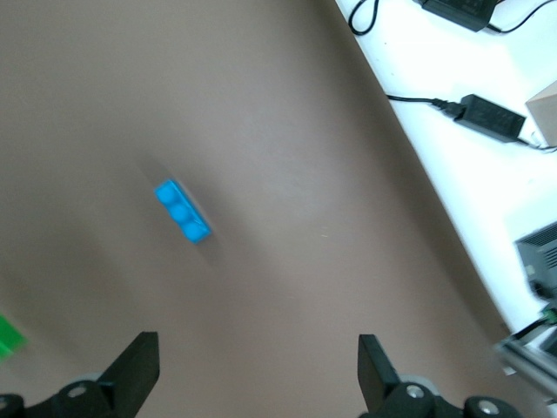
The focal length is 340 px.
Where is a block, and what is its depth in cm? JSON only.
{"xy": [169, 193], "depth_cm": 48.8}
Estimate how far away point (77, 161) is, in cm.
51.8
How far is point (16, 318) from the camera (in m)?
0.533
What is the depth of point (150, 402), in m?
0.569
